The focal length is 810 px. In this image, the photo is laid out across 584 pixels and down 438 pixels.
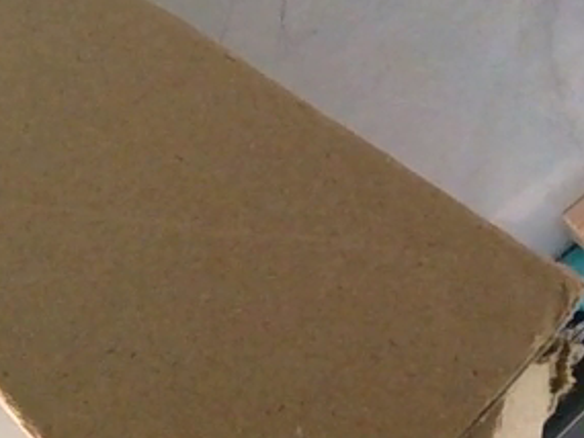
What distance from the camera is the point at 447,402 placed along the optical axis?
78 millimetres

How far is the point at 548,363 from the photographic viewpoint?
0.272ft

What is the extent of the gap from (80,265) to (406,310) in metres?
0.040

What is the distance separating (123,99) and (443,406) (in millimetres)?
60

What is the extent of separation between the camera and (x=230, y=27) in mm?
233

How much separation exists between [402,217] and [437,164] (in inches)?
9.87

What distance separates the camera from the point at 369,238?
0.294 ft

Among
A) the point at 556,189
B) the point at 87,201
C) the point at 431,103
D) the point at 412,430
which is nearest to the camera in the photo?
the point at 412,430

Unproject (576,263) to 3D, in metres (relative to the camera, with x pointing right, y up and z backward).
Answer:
(0.160, -0.025, -0.450)

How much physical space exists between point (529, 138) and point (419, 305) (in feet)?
0.961

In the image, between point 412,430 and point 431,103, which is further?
point 431,103

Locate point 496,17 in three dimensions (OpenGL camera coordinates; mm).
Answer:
(73, 72, -291)

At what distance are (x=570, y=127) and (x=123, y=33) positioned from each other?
0.977ft

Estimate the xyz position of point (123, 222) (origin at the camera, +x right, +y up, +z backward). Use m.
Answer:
(-0.020, 0.000, -0.098)

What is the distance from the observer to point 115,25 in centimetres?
11.7

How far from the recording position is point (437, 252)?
8.7 cm

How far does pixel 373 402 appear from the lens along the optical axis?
80 millimetres

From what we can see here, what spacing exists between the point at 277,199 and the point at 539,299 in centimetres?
3.2

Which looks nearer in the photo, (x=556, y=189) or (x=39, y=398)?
(x=39, y=398)

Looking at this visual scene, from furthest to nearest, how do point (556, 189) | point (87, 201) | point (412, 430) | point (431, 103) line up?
point (556, 189)
point (431, 103)
point (87, 201)
point (412, 430)

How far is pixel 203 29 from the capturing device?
8.98 inches

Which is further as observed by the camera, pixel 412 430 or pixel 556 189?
pixel 556 189

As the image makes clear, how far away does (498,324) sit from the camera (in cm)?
8.1
